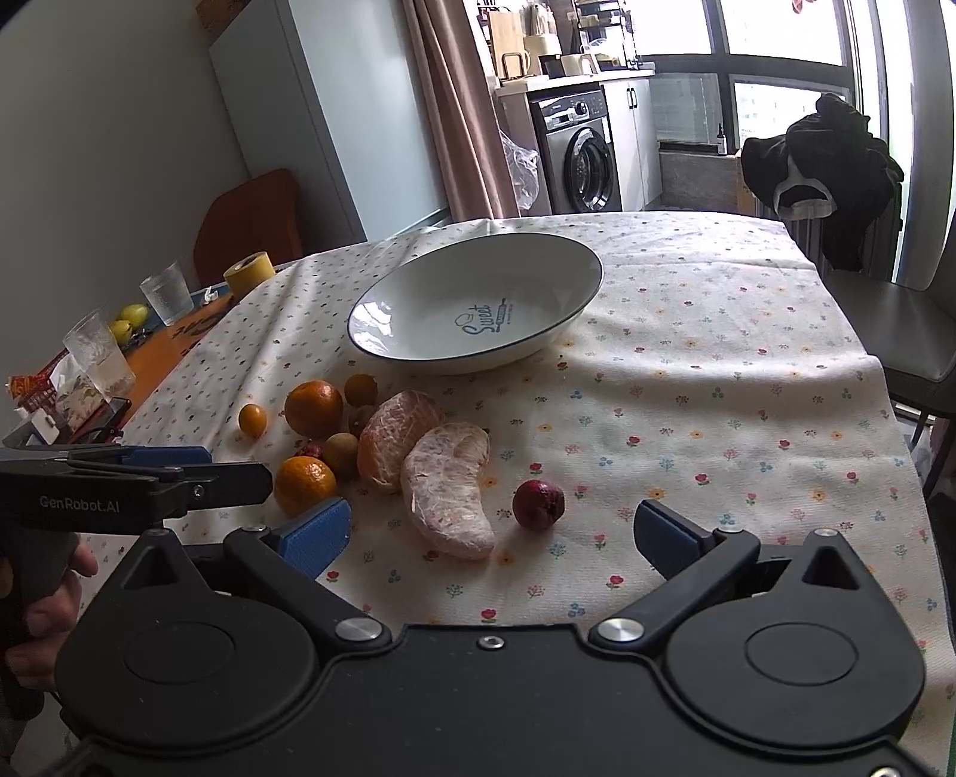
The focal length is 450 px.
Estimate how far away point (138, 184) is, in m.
0.94
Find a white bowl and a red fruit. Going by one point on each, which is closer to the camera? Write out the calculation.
White bowl: at (472, 306), depth: about 38.6 cm
Red fruit: at (536, 505), depth: about 20.0 cm
Compare the depths: 20.0 < 38.6
Answer: red fruit
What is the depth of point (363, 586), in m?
0.20
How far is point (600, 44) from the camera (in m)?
2.07
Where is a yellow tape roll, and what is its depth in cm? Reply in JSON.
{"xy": [247, 274], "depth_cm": 59.3}
